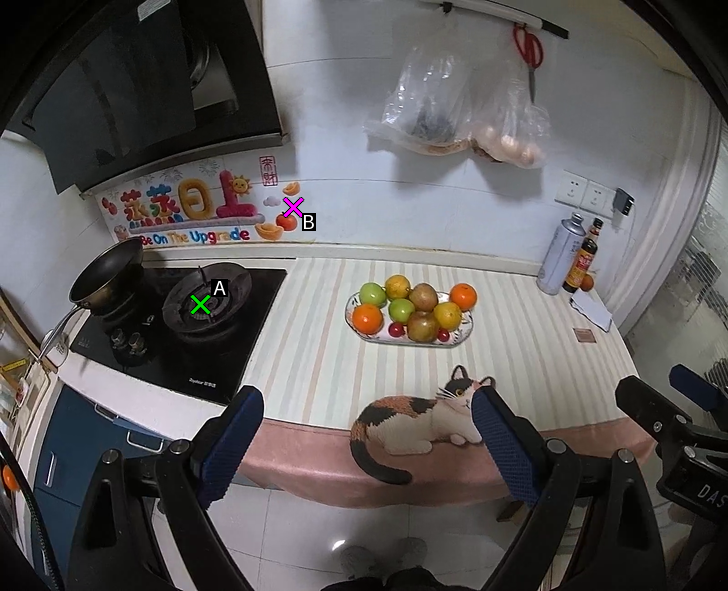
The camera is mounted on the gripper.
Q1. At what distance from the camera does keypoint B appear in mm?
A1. 676

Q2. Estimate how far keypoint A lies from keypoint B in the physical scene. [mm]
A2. 346

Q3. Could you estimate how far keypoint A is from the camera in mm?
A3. 616

